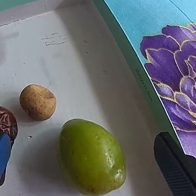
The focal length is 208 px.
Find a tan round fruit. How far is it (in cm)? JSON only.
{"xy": [37, 101], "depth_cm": 13.5}
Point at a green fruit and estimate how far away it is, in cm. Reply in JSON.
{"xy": [92, 157], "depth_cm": 10.8}
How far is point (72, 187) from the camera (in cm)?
13.0
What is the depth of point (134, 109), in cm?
15.6
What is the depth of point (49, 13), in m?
0.20
